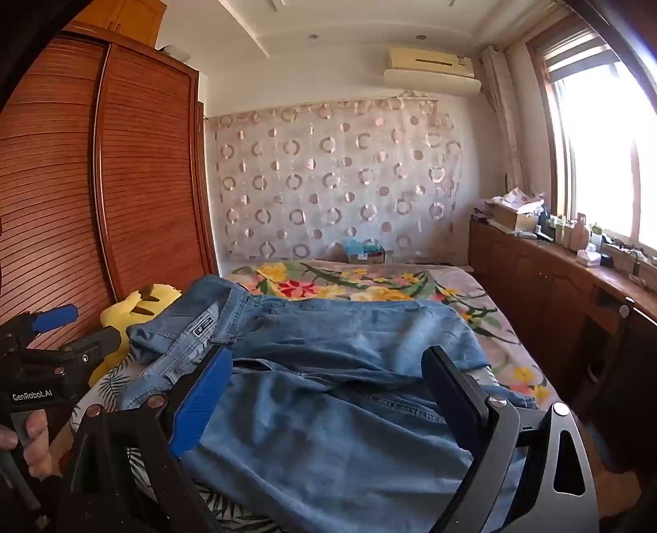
Comparing how far pixel (187,222) and pixel (275,151) are from the camera, the nearer is pixel (187,222).
Comparing how far pixel (223,171) and pixel (540,318) are from the camera, the nearer is pixel (540,318).
Comparing how far pixel (477,244) and pixel (197,458) are from the camera, the nearer is pixel (197,458).
A straight line from pixel (437,93) to pixel (223,171) would be 2.05 m long.
By my estimate, pixel (437,93) is 1.62 m from the camera.
